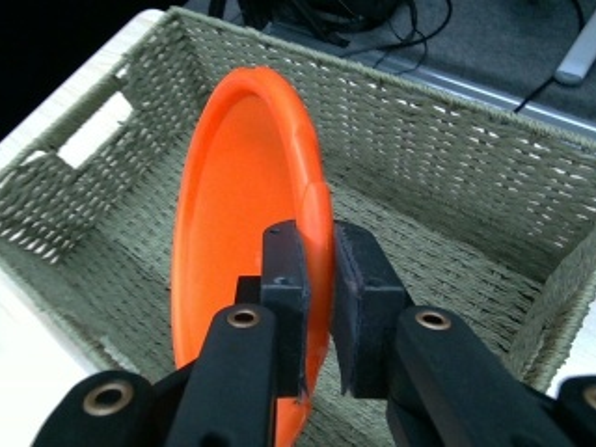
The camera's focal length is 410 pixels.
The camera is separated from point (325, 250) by 9.4 centimetres.
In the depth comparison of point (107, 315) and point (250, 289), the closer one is point (250, 289).
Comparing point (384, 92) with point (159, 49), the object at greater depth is point (159, 49).
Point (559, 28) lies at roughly 146.4 centimetres from the camera.
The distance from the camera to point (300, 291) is 7.6 centimetres.
